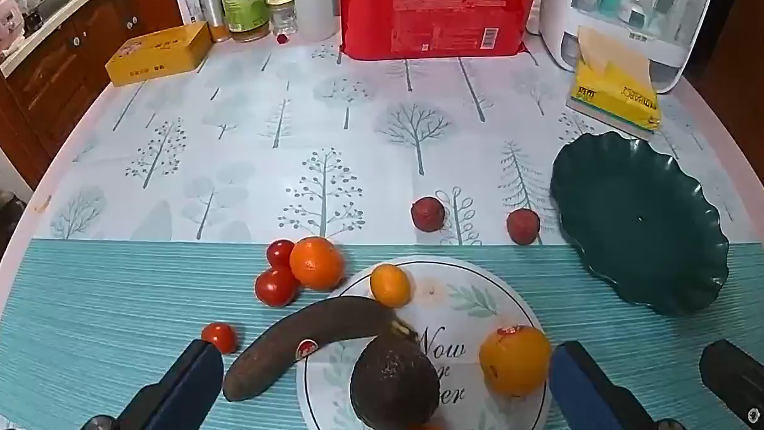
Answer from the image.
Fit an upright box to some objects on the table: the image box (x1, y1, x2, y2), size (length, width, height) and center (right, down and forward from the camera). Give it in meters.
1. red tomato: [255, 268, 300, 308], [0.032, 0.026, 0.026], [-0.083, 0.062, 0.307] m

